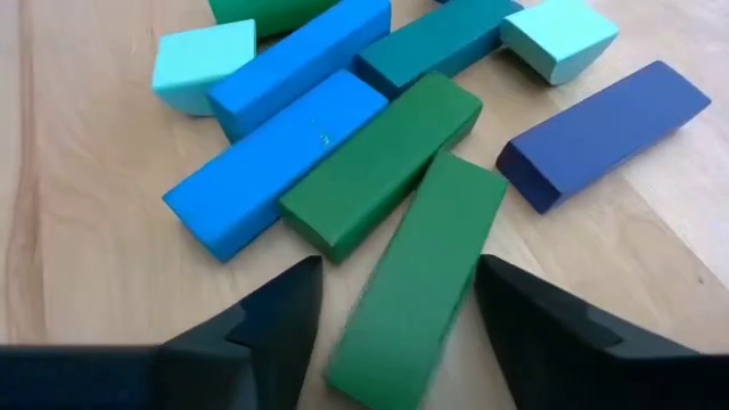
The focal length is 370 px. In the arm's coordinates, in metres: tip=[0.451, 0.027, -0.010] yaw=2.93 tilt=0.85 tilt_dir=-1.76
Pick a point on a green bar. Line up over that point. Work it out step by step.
Green bar: at (422, 273)
Going straight down, the gripper lands at: (403, 270)
Gap right in the image ≈ 0.003 m
Gap up in the image ≈ -0.005 m
Image right, in the arm's axes = (cos(yaw), sin(yaw)) = (cos(2.93), sin(2.93)) = (-0.978, 0.210)
Image up, in the arm's axes = (-sin(yaw), cos(yaw)) = (-0.210, -0.978)
Move = gap right × image right + gap up × image up = 0.003 × (-0.978, 0.210) + (-0.005) × (-0.210, -0.978) = (-0.002, 0.006) m
Goal = tip + move = (0.451, 0.027) + (-0.002, 0.006) = (0.449, 0.033) m
Length of the move = √((-0.002)² + 0.006²) = 0.006 m
Lined up already (within 0.02 m)? 0.006 < 0.02, so yes
